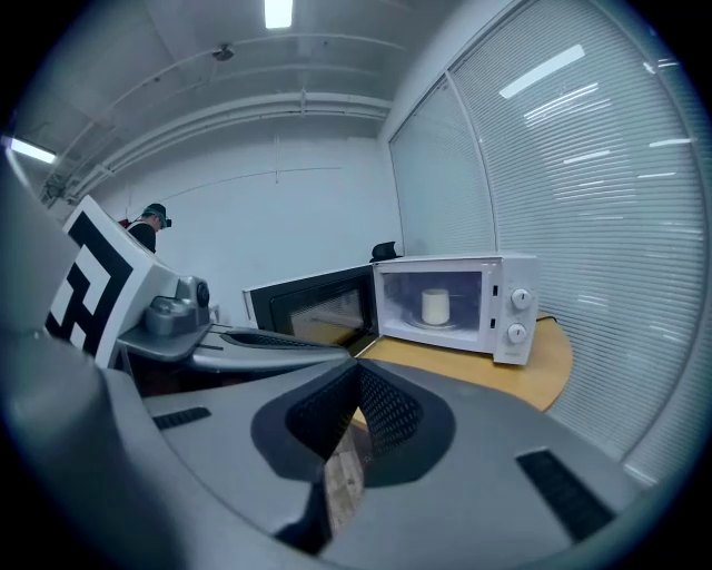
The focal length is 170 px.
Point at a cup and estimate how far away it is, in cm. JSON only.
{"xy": [435, 305], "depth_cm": 47.6}
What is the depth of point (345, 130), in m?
1.95
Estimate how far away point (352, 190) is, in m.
2.04
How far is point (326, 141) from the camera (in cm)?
191.5
